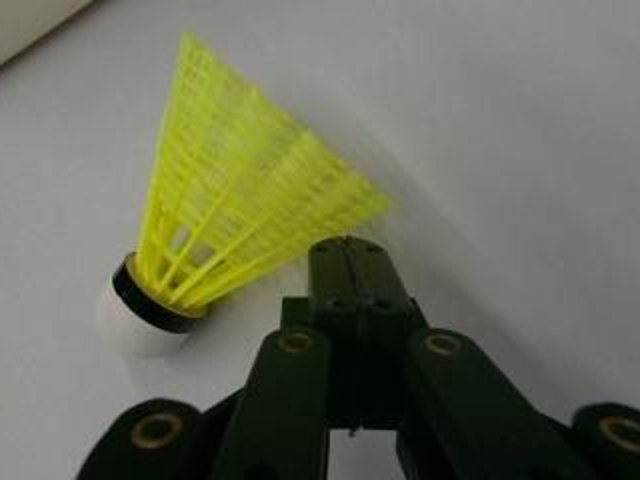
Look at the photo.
Prompt: How far away from the viewer does the yellow shuttlecock at pixel <227, 201> sit?
Response: It's roughly 9.3 cm from the lens.

Prompt: distance camera point <17, 29>
Response: Point <17, 29> sits about 17.5 cm away.

Prompt: Depth ordering question: point <137, 39> in front of point <617, 125> relative to the camera?
Response: No

Prompt: how far is the yellow shuttlecock at pixel <227, 201> from point <207, 371> in real life
Response: Straight line: 5.6 cm.

Prompt: Depth reading at point <367, 205>?
Response: Somewhere near 12.2 cm.

Prompt: Report the point-to-point distance between point <617, 125> and point <137, 39>.
Response: About 17.8 cm apart.

Prompt: Checking: how far is point <17, 29> from point <367, 205>?
Response: Somewhere around 16.9 cm.

Prompt: How far back from the lens is point <587, 255>?
Response: 11.2 cm, roughly.

